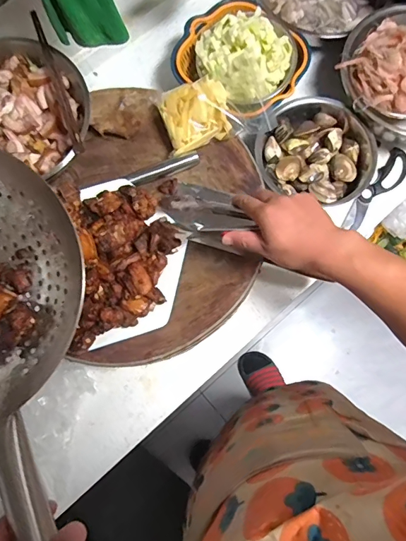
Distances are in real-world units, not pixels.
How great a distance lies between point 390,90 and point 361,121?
65 mm

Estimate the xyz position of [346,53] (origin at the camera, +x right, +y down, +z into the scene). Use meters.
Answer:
(0.242, -0.366, 0.690)

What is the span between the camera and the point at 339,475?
38.0 cm

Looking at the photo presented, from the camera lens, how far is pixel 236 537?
1.167ft

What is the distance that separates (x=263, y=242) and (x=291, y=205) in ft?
0.190

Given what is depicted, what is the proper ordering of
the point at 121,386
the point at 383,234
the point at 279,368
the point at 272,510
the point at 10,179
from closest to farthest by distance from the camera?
the point at 272,510
the point at 10,179
the point at 121,386
the point at 383,234
the point at 279,368

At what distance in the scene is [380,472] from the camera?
384mm

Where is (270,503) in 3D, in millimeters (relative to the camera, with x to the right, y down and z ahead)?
(60, 209, 370)

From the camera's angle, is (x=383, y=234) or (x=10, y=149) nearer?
(x=10, y=149)

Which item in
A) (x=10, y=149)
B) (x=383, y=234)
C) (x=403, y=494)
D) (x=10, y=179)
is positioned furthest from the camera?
(x=383, y=234)

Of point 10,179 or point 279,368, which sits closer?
point 10,179

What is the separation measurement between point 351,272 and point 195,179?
12.75 inches

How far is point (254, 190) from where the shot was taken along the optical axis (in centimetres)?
68.3

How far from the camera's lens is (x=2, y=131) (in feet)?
2.050

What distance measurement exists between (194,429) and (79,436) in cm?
85.1

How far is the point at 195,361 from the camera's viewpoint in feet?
2.336

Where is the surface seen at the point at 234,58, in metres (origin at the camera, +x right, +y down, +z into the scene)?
(0.053, -0.347, 0.678)

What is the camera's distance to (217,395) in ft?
4.779

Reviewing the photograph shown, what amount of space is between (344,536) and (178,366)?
43.6cm

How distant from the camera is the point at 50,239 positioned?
0.436m

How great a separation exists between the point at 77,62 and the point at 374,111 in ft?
1.795

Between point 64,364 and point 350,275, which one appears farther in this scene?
point 64,364

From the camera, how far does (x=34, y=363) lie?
41.8 cm
